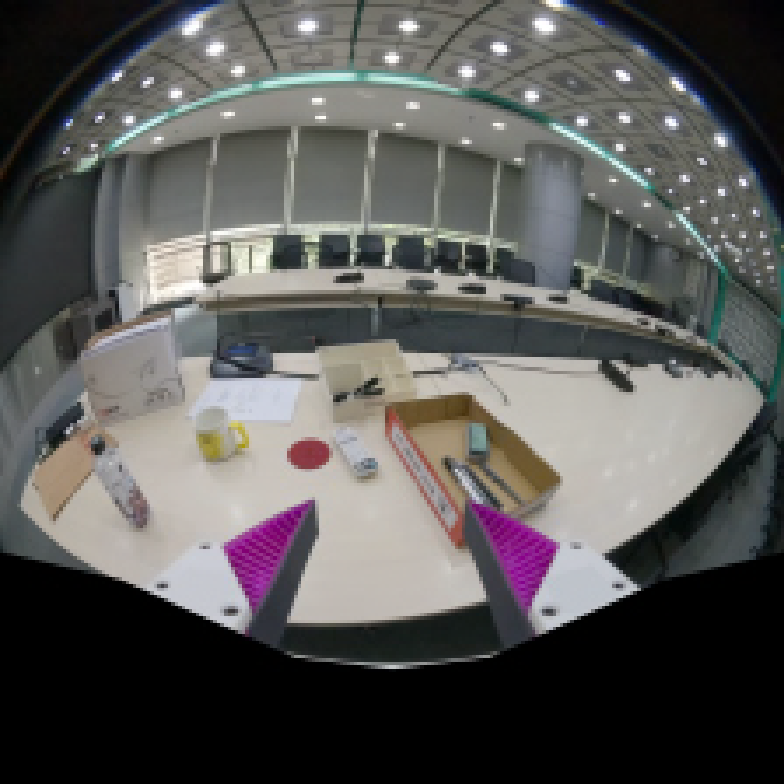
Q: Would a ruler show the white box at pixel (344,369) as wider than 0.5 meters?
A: nope
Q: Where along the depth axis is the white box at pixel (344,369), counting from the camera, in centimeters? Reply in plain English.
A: The white box at pixel (344,369) has a depth from the camera of 75.8 centimeters.
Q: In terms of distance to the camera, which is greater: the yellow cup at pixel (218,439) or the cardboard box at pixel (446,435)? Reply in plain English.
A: Seen from the camera, of the yellow cup at pixel (218,439) and the cardboard box at pixel (446,435) the further one is the cardboard box.
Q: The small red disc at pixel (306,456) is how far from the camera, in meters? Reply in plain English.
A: The small red disc at pixel (306,456) is at a depth of 0.599 meters.
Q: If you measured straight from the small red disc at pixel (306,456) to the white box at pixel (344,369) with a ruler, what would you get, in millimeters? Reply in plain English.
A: distance from the small red disc at pixel (306,456) to the white box at pixel (344,369) is roughly 253 millimeters
